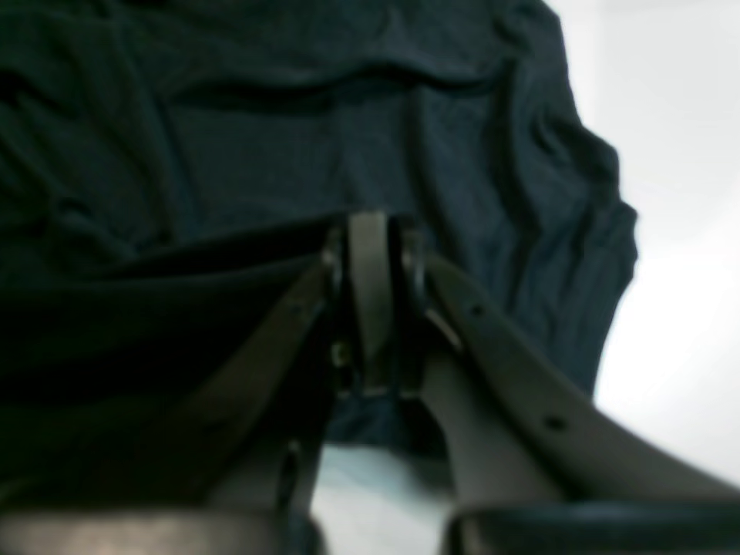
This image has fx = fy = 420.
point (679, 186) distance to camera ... 23.2 cm
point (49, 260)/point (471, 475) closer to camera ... point (471, 475)
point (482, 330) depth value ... 7.5 cm
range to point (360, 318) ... 9.8 cm
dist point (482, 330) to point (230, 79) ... 21.7 cm
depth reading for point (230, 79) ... 23.2 cm
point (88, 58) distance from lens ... 23.3 cm
